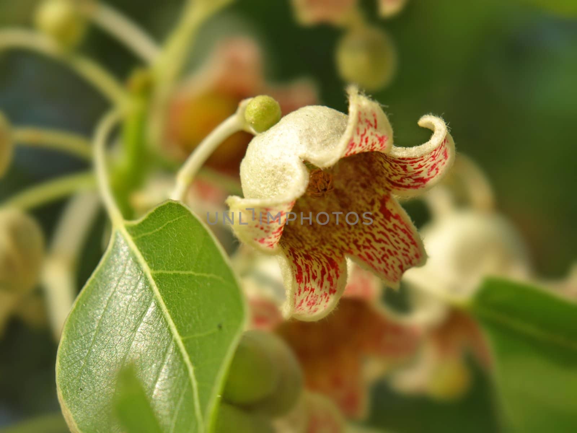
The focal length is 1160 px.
What distance separates the yellow-green fruit at <284, 381> from the camera?
[1] 16 centimeters [2] 4 centimeters [3] 10 centimeters [4] 6 centimeters
[3] 10 centimeters
How far does the camera sit from the red-streaked petal at <387, 241>?
[1] 17 centimeters [2] 6 centimeters [3] 10 centimeters
[3] 10 centimeters
what depth is the curved stem at <66, 256> at
[1] 7 centimeters [2] 13 centimeters
[2] 13 centimeters
I need the actual distance from the red-streaked petal at <387, 241> to the plant branch at <101, 164>, not the on-screen one.
[1] 6 centimeters [2] 1 centimeter [3] 3 centimeters
[3] 3 centimeters
Can you measure the yellow-green fruit at <284, 381> to the curved stem at <66, 256>?
[1] 15 centimeters [2] 2 centimeters [3] 8 centimeters [4] 4 centimeters
[4] 4 centimeters
Please tell me the depth of the plant branch at <101, 164> as seen from the camera.
[1] 17 centimeters [2] 11 centimeters
[2] 11 centimeters
Tell me which of pixel <17, 40> and pixel <139, 325> sits nearer to the lens.
[1] pixel <17, 40> [2] pixel <139, 325>
[2] pixel <139, 325>
What's the camera depth reading for pixel <99, 351>?
[1] 5 centimeters [2] 9 centimeters [3] 3 centimeters [4] 16 centimeters
[2] 9 centimeters
